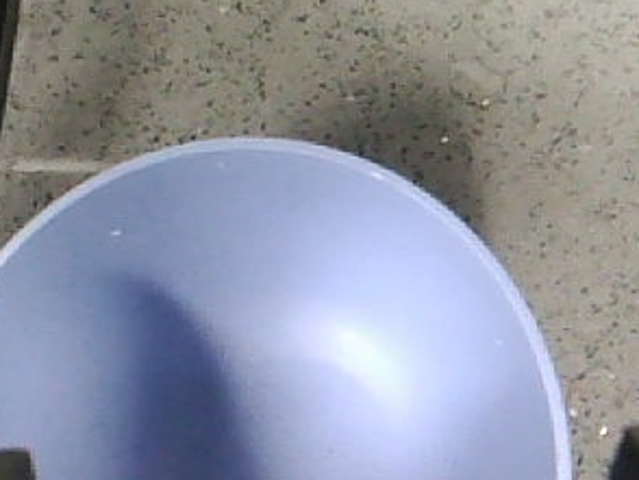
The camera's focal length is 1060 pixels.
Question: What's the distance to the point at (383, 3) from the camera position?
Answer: 337 mm

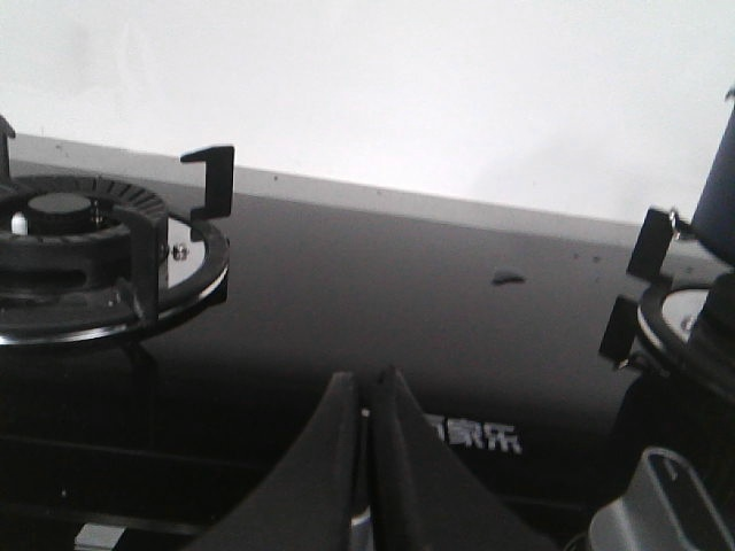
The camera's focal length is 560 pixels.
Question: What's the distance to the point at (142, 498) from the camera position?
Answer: 191 mm

